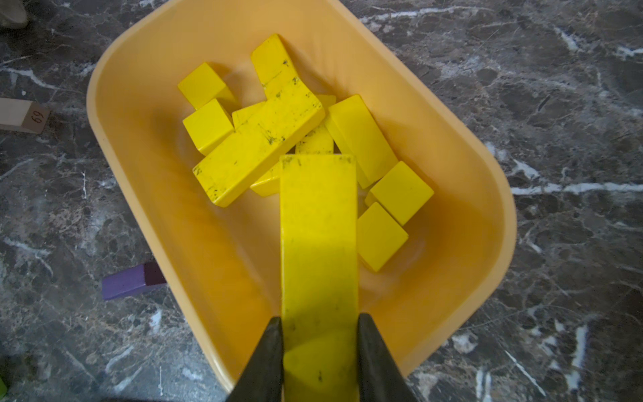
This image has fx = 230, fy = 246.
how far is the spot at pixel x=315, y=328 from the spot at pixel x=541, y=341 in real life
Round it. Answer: Around 17 cm.
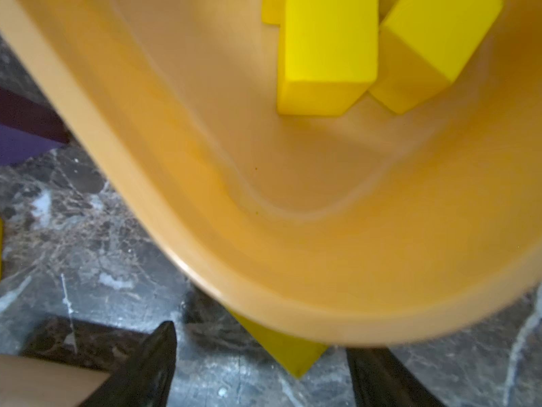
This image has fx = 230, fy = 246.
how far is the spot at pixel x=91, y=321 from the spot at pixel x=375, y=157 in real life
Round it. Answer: Around 15 cm.
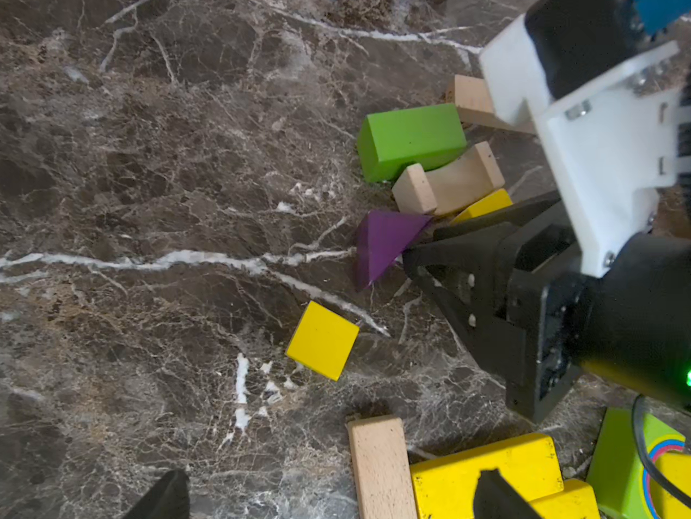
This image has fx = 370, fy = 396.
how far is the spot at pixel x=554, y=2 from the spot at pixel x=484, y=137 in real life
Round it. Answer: Around 16 cm.
